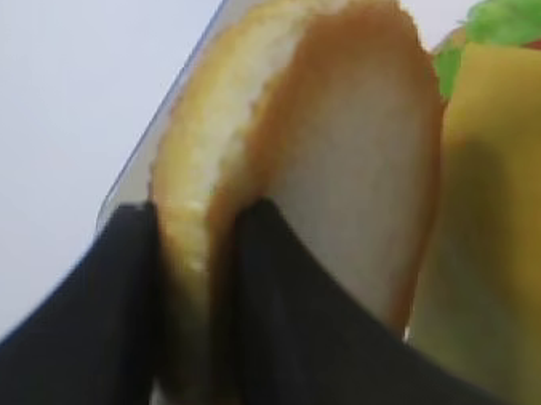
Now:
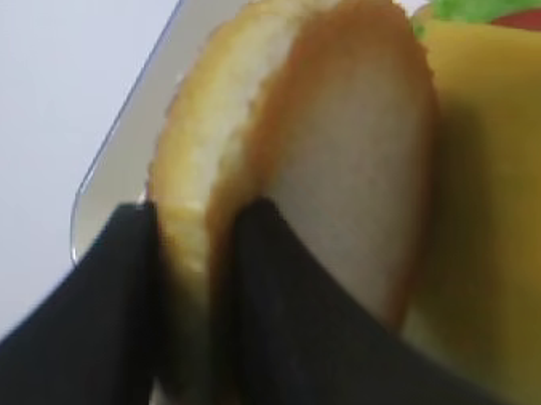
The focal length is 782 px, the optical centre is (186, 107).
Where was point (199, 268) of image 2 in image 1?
moved
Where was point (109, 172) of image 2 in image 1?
[135, 184]
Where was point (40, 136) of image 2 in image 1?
[61, 149]
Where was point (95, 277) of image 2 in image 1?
on the gripper
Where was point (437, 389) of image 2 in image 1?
on the gripper
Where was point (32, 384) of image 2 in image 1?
on the gripper
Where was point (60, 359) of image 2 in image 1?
on the gripper
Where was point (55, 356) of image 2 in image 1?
on the gripper
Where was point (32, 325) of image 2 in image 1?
on the gripper
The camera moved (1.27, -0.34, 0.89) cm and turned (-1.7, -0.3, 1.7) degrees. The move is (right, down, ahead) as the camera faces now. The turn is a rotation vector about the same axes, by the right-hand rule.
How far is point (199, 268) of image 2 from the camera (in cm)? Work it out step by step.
Same point in image 1: it moved, so can't triangulate
Depth ≈ 10.8 cm
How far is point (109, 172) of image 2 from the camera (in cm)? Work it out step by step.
Same point in image 1: (135, 184)
Lens distortion: small
With the camera's turn undone = (135, 184) rotated by (1.7, 0.3, -1.7) degrees = (141, 162)
Disparity in x = 141 - 109 = 32 px
Pixels from centre = 141 - 186 = -45 px
Depth = (focal length · move right - pixels from centre · move ahead) / disparity = (782 · 1.27 - (-45) · 0.89) / 32 = (993.14 - (-40.05)) / 32 = 1033.19 / 32 = 32.3 cm
